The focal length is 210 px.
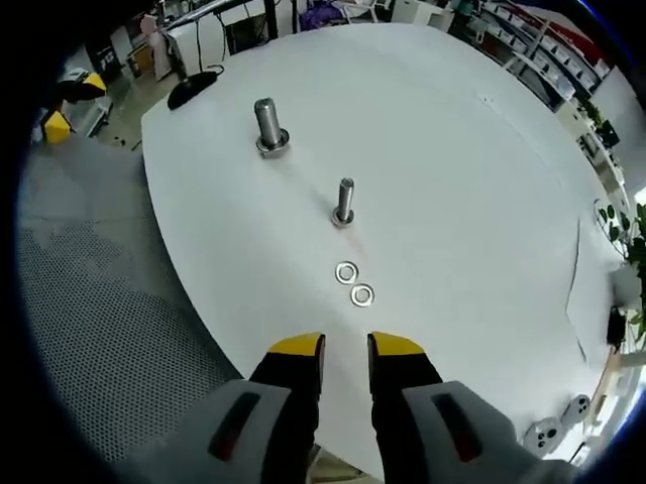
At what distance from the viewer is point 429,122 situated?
246 mm

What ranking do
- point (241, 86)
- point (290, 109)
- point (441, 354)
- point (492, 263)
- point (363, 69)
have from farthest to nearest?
point (363, 69)
point (241, 86)
point (290, 109)
point (492, 263)
point (441, 354)

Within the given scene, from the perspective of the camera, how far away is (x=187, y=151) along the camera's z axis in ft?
0.711

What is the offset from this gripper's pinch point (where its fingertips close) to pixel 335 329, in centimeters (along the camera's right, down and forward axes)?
(-1.3, 1.6, 3.5)

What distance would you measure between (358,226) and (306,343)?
0.122 meters

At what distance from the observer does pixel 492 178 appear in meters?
0.223

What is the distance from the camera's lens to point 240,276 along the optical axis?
0.566 feet

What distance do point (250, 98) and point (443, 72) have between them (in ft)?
1.336

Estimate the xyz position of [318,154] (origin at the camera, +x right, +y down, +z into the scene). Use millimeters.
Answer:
(-20, -92, 215)

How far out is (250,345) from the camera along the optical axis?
0.155 metres

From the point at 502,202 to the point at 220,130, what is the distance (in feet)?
1.252

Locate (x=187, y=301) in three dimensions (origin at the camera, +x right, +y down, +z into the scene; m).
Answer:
(-0.150, 0.061, 0.168)

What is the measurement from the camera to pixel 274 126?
178 millimetres

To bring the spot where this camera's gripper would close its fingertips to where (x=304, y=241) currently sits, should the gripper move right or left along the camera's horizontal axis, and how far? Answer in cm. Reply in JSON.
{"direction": "left", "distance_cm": 4.0}

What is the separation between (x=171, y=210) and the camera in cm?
19.0

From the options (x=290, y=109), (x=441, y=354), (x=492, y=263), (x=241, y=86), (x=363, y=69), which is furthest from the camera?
(x=363, y=69)

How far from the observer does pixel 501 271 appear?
18.3 centimetres

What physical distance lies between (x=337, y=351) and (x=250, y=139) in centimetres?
24.4

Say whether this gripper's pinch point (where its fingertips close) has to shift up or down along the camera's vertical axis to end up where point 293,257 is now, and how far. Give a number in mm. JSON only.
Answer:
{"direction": "up", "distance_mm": 41}

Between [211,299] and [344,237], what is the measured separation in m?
0.135

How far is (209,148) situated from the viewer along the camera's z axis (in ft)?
0.712

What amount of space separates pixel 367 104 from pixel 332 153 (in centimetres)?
11.0

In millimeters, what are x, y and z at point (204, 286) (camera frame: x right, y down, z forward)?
(-123, 43, 167)

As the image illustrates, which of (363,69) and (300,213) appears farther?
(363,69)

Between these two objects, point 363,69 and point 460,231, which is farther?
point 363,69

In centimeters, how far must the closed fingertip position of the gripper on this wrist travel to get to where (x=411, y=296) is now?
7.0
